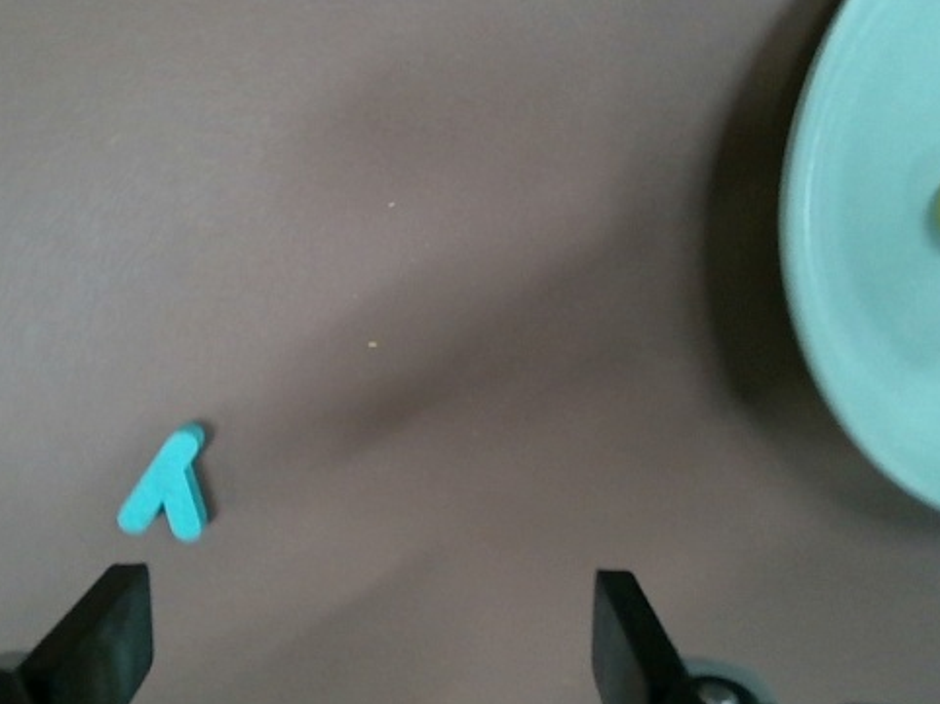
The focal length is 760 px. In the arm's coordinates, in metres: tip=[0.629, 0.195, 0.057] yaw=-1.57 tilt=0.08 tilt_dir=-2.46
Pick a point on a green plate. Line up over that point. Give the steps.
Green plate: at (890, 330)
Where the gripper would land: (379, 475)
Gap right in the image ≈ 0.149 m
Gap up in the image ≈ 0.043 m
Image right, in the arm's axes = (cos(yaw), sin(yaw)) = (cos(-1.57), sin(-1.57)) = (0.001, -1.000)
Image up, in the arm's axes = (-sin(yaw), cos(yaw)) = (1.000, 0.001)
Move = gap right * image right + gap up * image up = 0.149 * (0.001, -1.000) + 0.043 * (1.000, 0.001) = (0.043, -0.149) m
Target = tip + move = (0.629, 0.195) + (0.043, -0.149) = (0.672, 0.046) m
Distance to move = sqrt(0.043^2 + (-0.149)^2) = 0.155 m
Lined up already (within 0.02 m)? 0.155 >= 0.02, so no
